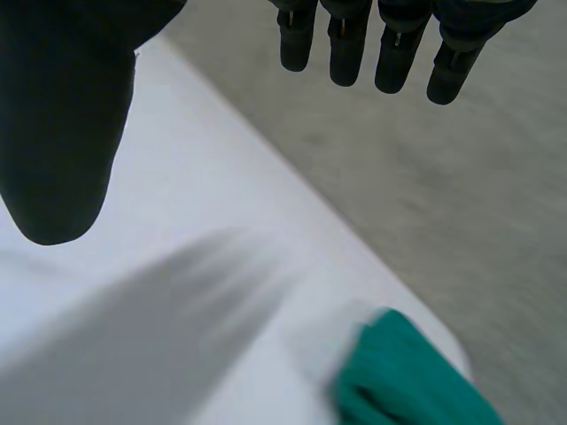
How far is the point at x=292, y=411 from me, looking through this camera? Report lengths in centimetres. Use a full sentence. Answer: The photo places the point at x=292, y=411 at a depth of 24.4 cm.
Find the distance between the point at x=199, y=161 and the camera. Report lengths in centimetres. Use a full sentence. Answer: The z-distance from the camera to the point at x=199, y=161 is 41.2 cm.
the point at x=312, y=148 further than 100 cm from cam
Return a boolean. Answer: False
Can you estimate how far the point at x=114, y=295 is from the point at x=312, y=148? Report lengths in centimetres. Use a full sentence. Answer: The distance of the point at x=312, y=148 from the point at x=114, y=295 is about 48.8 cm.
